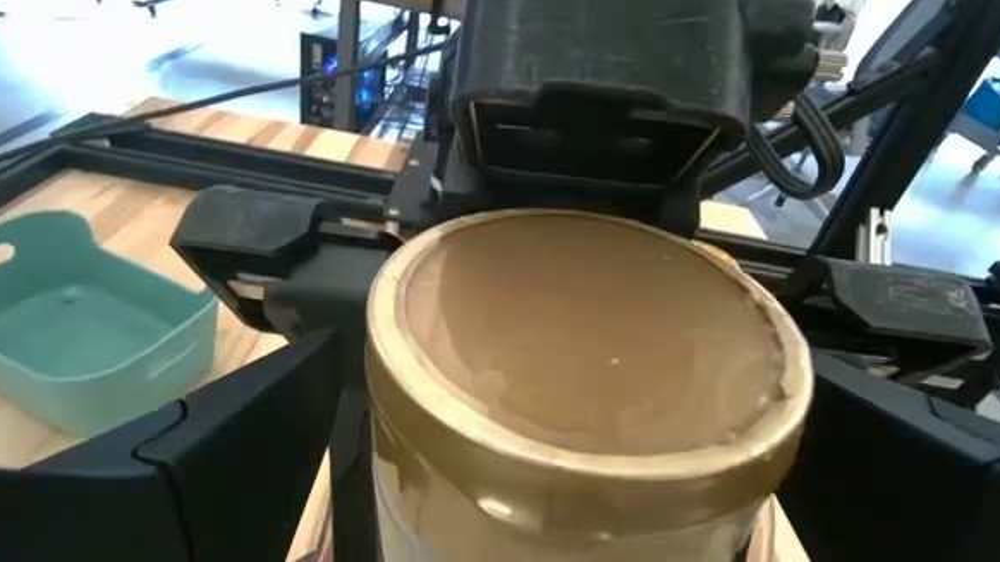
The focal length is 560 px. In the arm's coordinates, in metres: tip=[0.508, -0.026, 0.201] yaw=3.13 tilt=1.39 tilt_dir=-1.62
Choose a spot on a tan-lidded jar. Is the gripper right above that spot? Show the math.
Tan-lidded jar: at (588, 372)
Where the gripper would land: (543, 355)
Gap right in the image ≈ -0.001 m
Gap up in the image ≈ -0.028 m
Image right, in the arm's axes = (cos(yaw), sin(yaw)) = (cos(3.13), sin(3.13)) = (-1.000, 0.012)
Image up, in the arm's axes = (-sin(yaw), cos(yaw)) = (-0.012, -1.000)
Move = gap right * image right + gap up * image up = -0.001 * (-1.000, 0.012) + (-0.028) * (-0.012, -1.000) = (0.001, 0.028) m
Target = tip + move = (0.508, -0.026) + (0.001, 0.028) = (0.509, 0.002) m
Distance to move = sqrt(0.001^2 + 0.028^2) = 0.028 m
Lined up (within 0.02 m)? 0.028 >= 0.02, so no
